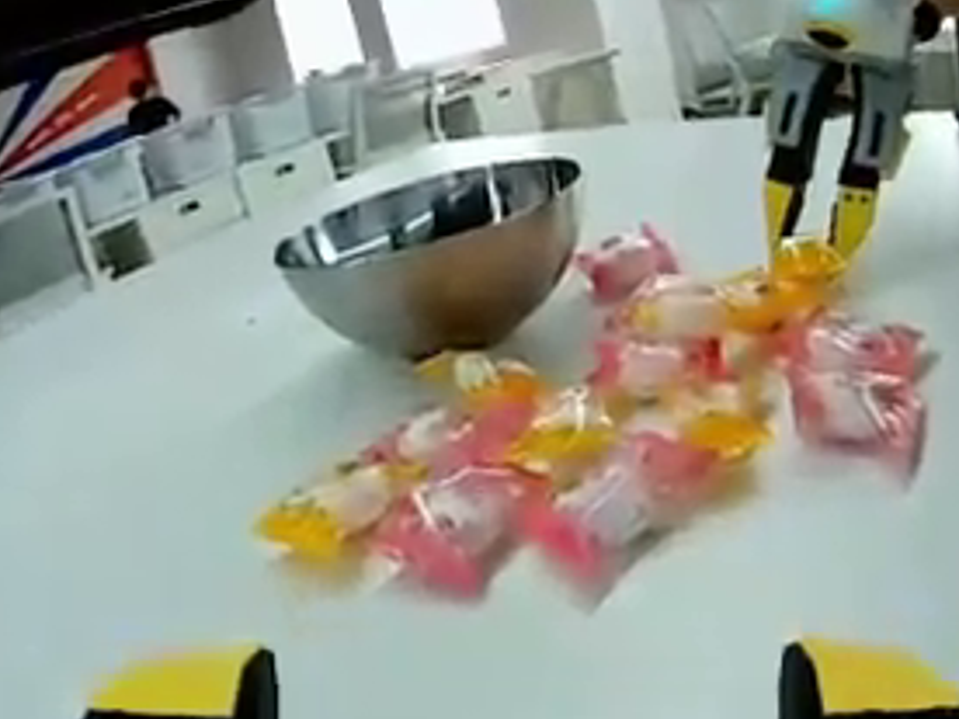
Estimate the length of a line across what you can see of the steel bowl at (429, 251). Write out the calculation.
Real span ≈ 15.6 cm
Edges: (300, 295), (575, 236)
Apparent span = √((575 − 300)² + (295 − 236)²) = 281 px
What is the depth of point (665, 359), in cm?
33.5
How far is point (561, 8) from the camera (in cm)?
425.7
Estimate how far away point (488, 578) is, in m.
0.253
